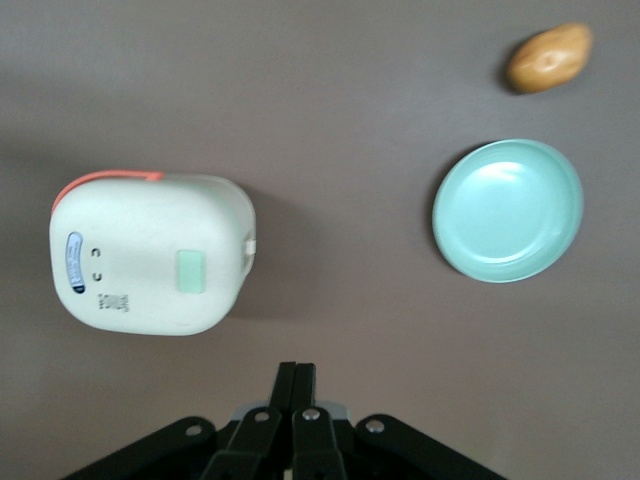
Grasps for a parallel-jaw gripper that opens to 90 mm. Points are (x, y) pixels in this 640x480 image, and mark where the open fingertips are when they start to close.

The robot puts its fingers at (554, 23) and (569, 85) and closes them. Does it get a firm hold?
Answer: Yes

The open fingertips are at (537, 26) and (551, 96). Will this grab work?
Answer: Yes

